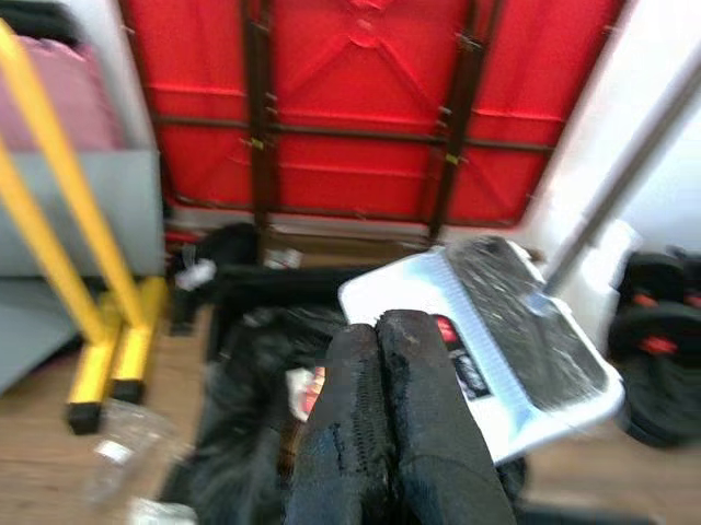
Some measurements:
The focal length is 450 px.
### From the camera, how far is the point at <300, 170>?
95.3 cm

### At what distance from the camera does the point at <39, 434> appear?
85.1 cm

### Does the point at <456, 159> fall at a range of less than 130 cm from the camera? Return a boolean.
true

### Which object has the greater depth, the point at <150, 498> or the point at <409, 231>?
the point at <409, 231>

